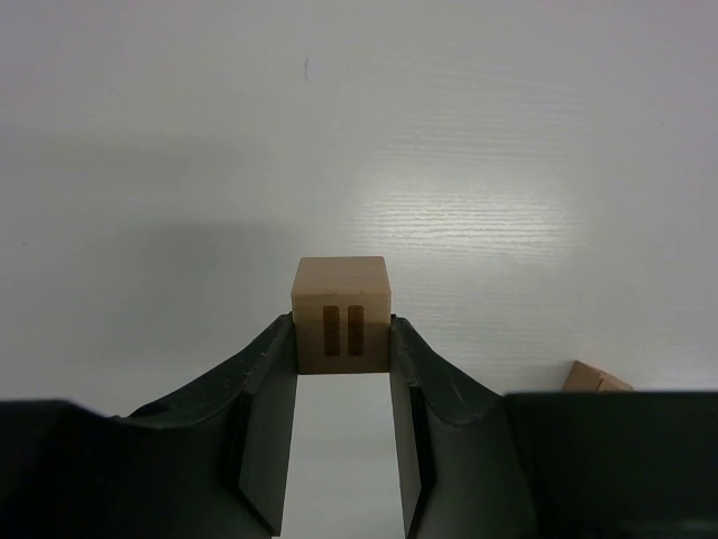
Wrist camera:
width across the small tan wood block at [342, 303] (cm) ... 3.0
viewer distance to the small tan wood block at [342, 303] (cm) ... 13.5
